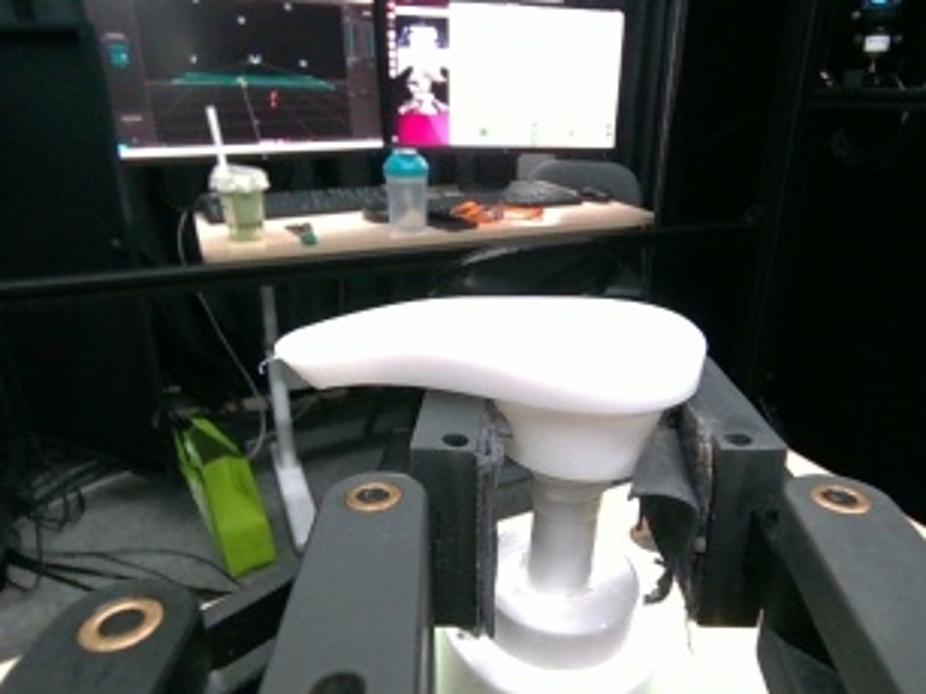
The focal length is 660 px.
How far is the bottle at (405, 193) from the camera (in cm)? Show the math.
Real size ≈ 15.7 cm
Edges: (405, 149), (405, 230)
Size in the image = 230 − 149 = 81 px
Distance from the camera = focal length × real size / size in the image = 660 × 15.7 / 81 = 127.9 cm
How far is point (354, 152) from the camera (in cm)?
160.4
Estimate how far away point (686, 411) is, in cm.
9.4
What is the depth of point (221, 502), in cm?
138.1
